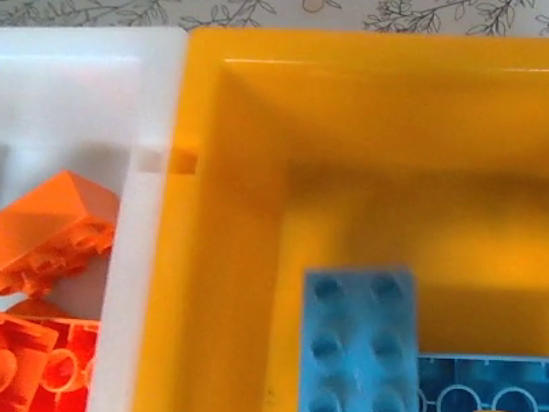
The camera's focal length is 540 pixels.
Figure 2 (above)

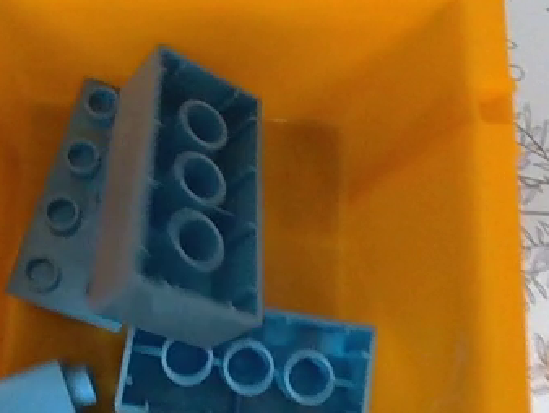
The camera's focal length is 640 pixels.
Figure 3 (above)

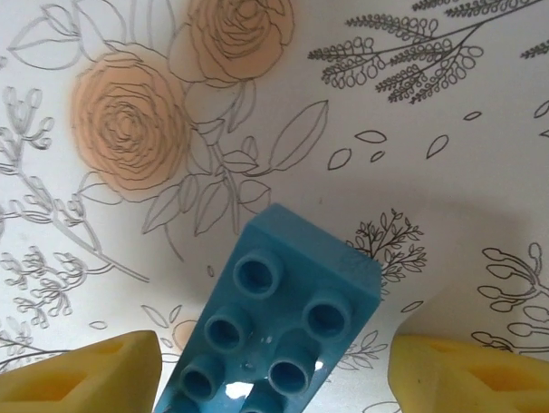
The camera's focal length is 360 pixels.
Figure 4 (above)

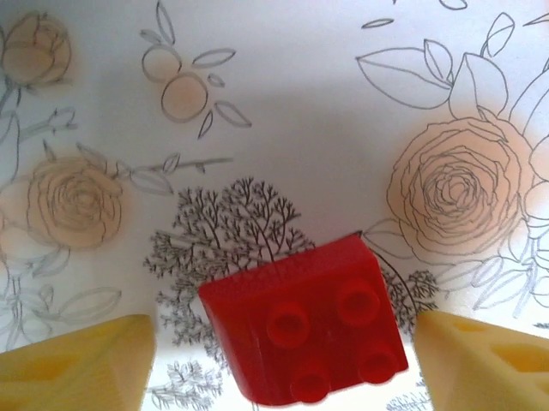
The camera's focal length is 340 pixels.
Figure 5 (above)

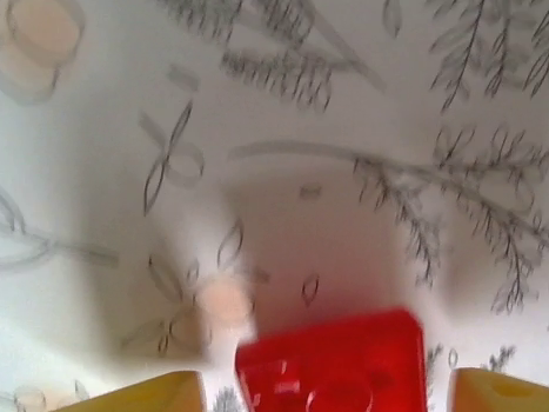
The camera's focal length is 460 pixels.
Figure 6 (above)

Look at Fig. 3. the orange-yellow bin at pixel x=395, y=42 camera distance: 0.151 m
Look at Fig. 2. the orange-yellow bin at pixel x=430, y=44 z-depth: 0.123 m
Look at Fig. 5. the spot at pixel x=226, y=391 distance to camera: 0.103 m
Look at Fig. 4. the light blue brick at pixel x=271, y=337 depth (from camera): 0.076 m
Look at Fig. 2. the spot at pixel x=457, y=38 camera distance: 0.121 m
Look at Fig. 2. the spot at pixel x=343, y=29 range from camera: 0.216 m
